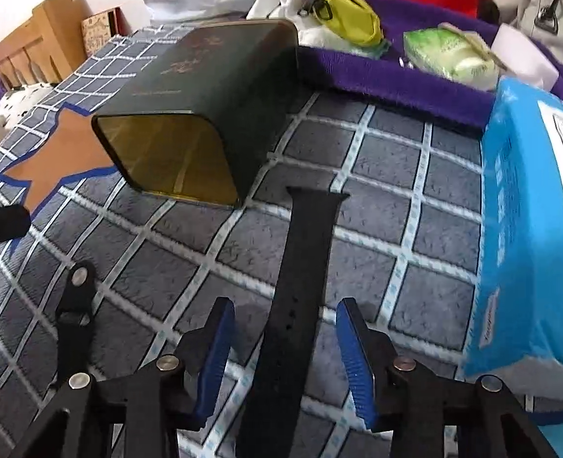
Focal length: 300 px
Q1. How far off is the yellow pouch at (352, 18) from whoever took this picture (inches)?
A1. 7.8 in

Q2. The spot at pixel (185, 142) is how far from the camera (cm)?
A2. 12.3 cm

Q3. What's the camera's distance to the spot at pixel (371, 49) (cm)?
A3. 22.3 cm

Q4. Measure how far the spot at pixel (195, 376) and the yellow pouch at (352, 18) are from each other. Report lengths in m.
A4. 0.260 m

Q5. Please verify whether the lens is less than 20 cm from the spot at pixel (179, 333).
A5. yep

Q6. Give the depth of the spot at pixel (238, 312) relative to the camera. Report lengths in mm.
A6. 127 mm

